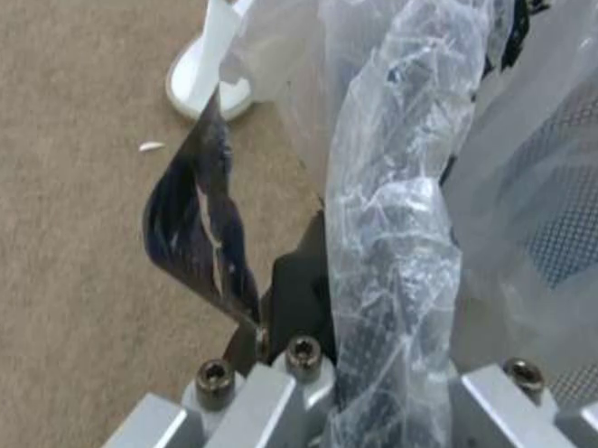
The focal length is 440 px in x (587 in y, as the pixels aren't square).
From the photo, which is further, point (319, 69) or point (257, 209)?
point (257, 209)

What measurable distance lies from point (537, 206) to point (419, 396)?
0.442 ft

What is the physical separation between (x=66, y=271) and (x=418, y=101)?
43.0 centimetres

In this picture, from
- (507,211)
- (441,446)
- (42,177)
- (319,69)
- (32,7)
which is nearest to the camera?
(441,446)

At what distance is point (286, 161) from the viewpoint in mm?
532

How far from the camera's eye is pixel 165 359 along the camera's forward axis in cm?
41.5

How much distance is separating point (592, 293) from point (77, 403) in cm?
39.2

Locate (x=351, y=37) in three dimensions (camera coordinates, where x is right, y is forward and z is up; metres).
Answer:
(0.014, 0.114, 0.035)

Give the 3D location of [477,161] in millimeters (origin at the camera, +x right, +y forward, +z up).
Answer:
(63, 156, 16)

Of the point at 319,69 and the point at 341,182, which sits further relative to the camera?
the point at 319,69

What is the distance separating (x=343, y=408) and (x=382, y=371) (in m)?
0.01

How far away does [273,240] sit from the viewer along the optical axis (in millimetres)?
483

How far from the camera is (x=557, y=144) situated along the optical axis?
0.18 m

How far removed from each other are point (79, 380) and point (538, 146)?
0.39 metres

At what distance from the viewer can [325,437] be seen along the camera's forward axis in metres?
0.10

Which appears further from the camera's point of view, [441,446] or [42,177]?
[42,177]

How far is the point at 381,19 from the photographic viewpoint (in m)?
0.11

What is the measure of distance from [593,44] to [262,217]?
0.39 metres

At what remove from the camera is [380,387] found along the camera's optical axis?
9.2cm

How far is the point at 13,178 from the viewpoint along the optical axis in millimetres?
480

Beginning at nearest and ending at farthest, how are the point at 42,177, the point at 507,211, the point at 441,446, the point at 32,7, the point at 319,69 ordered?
the point at 441,446 → the point at 319,69 → the point at 507,211 → the point at 42,177 → the point at 32,7

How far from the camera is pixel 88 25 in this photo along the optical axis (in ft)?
1.94

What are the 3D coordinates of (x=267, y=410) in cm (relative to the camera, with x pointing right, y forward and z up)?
(-0.6, 8.2, -2.6)
